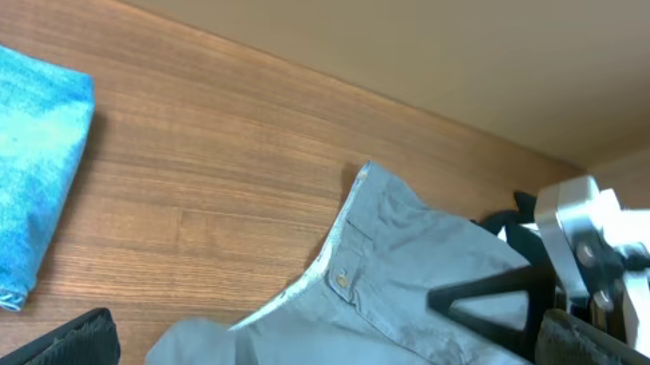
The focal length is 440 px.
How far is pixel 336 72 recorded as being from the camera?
69.8 cm

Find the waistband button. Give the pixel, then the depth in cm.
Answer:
(341, 280), 52.3 cm

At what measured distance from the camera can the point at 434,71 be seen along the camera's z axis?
70.6 centimetres

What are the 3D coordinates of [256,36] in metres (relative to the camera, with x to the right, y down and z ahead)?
(-0.099, -0.209, 0.621)

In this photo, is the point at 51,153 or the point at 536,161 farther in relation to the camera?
the point at 536,161

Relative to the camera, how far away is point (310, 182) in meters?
0.577

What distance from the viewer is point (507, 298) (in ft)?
0.867

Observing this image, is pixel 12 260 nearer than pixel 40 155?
Yes

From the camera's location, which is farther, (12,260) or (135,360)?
(135,360)

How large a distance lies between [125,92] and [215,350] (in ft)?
0.997

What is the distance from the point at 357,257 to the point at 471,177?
32.8cm

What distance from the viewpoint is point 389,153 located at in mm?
687

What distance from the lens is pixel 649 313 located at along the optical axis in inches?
6.87

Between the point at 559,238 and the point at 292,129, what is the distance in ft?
1.520

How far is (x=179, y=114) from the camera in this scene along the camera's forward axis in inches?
20.58

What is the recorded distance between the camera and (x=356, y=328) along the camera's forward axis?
504 mm

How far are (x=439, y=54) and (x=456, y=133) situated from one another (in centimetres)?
19.4

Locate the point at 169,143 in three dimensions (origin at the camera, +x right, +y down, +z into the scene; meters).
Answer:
(-0.178, -0.044, 0.497)
